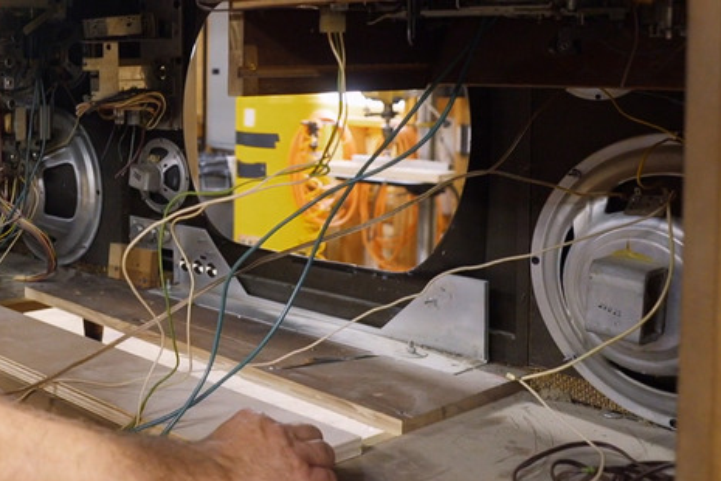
The segment joining the metal bracket at pixel [403, 335] and the wooden board at pixel [318, 382] has a length of 0.23 metres.
